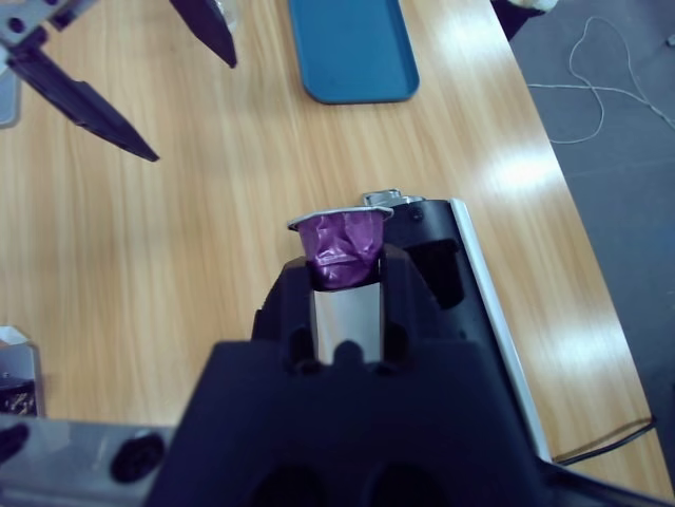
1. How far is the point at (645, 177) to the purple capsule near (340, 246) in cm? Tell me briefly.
distance from the point at (645, 177) to the purple capsule near (340, 246) is roughly 204.3 cm
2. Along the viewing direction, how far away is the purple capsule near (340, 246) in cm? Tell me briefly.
Measured from the camera, the purple capsule near (340, 246) is 10.9 cm away.
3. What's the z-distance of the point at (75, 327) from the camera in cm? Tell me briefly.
The estimated depth of the point at (75, 327) from the camera is 31.6 cm.
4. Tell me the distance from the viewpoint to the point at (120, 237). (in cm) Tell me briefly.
From the viewpoint of this photo, the point at (120, 237) is 34.2 cm away.
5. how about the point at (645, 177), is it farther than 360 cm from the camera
no
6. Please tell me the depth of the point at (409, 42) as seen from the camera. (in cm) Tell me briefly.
From the lens, the point at (409, 42) is about 45.6 cm away.
